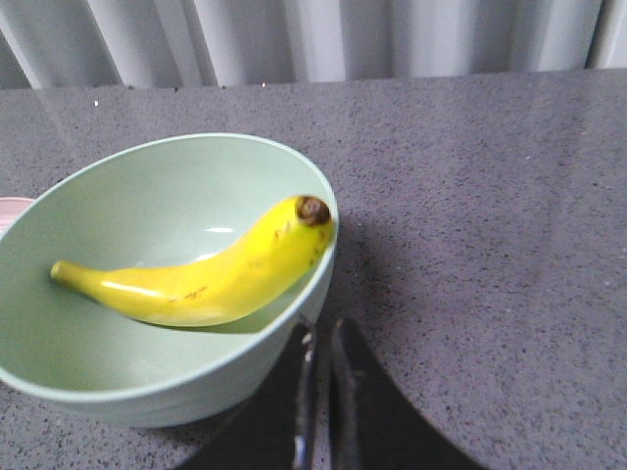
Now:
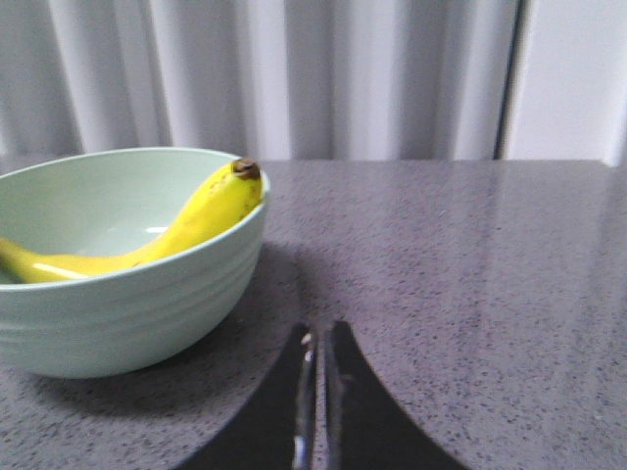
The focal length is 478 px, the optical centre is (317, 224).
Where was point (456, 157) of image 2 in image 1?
[540, 67]
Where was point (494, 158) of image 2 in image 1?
[587, 65]
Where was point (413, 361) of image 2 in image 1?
[501, 384]
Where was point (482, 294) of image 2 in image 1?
[576, 287]
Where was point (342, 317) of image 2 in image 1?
[419, 321]
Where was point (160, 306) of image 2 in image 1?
[238, 382]
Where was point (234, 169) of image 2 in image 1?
[299, 214]
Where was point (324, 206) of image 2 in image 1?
[388, 153]
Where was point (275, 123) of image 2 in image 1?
[325, 39]
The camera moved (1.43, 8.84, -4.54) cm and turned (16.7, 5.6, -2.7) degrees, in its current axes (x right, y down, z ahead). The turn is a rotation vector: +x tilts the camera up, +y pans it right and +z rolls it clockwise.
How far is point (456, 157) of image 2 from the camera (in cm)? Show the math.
Same point in image 1: (540, 67)
Lens distortion: small
Without the rotation = (540, 67) rotated by (-16.7, -5.6, 2.7) degrees = (480, 223)
Disparity in y = 223 - 157 = 66 px
Pixels from centre = 223 - 224 = -1 px
Depth = (focal length * move down - pixels from centre * move ahead) / disparity = (478 * 8.84 - (-1) * (-4.54)) / 66 = (4225.52 - 4.54) / 66 = 4220.98 / 66 = 64.0 cm
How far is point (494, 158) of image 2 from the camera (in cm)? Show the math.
Same point in image 1: (587, 65)
Lens distortion: small
Without the rotation = (587, 65) rotated by (-16.7, -5.6, 2.7) degrees = (521, 224)
Disparity in y = 224 - 158 = 66 px
Pixels from centre = 224 - 224 = 0 px
Depth = (focal length * move down - pixels from centre * move ahead) / disparity = (478 * 8.84 - 0 * (-4.54)) / 66 = (4225.52 - 0) / 66 = 4225.52 / 66 = 64.0 cm
